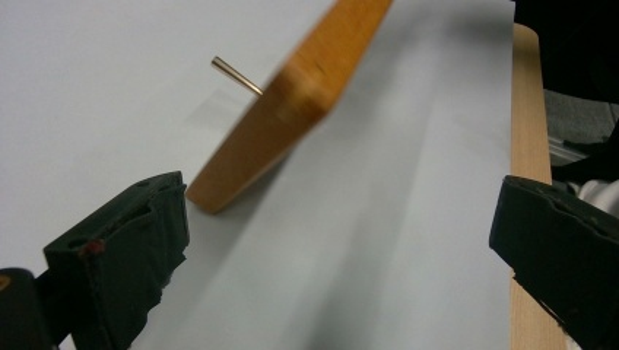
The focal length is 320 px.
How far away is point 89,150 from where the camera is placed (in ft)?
0.684

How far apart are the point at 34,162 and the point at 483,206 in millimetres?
291

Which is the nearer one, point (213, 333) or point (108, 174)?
point (213, 333)

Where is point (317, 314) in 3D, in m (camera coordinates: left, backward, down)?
(-0.004, -0.158, 0.070)

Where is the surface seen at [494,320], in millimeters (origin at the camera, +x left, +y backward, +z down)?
(-96, -164, 76)

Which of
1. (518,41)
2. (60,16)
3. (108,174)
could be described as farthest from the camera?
(518,41)

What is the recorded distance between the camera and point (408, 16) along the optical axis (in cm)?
36.6

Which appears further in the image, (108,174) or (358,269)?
(108,174)

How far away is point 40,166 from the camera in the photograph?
19.7cm

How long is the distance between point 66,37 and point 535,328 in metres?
0.420

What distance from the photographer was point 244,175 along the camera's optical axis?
146 mm

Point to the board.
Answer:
[292,102]

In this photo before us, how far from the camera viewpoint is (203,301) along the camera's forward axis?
6.19 inches

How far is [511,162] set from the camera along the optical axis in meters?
0.257

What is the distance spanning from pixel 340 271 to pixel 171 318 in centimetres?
8.7

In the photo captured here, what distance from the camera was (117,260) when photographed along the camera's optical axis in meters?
0.062

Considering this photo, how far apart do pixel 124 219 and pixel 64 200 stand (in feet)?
0.523

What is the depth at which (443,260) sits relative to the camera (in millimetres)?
182
